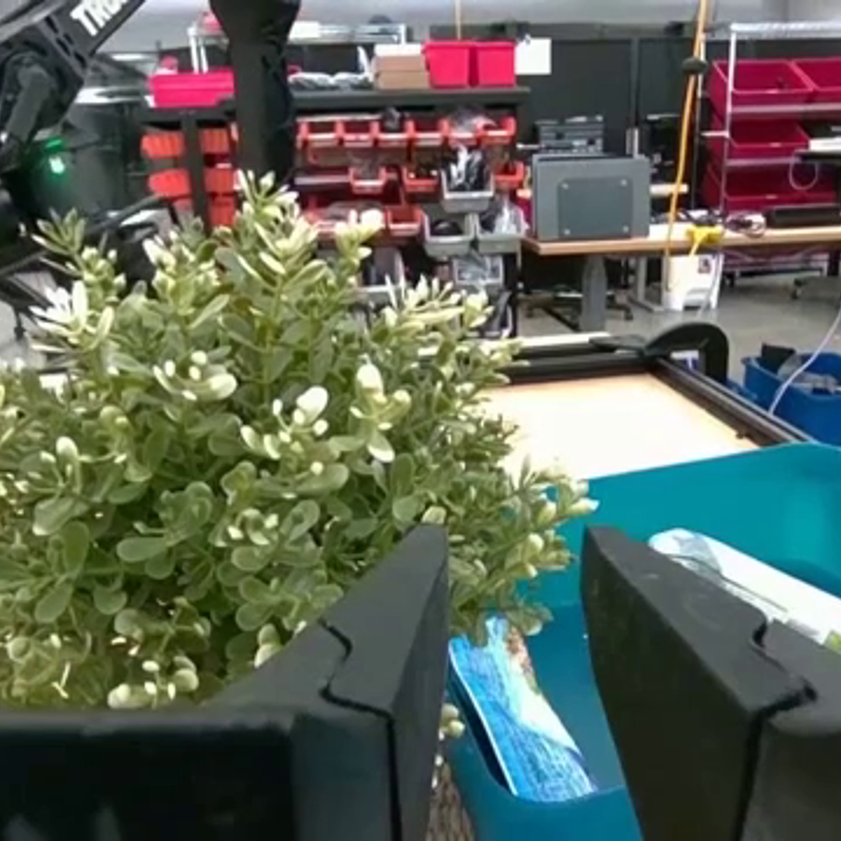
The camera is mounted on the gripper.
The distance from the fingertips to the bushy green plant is 90 mm.
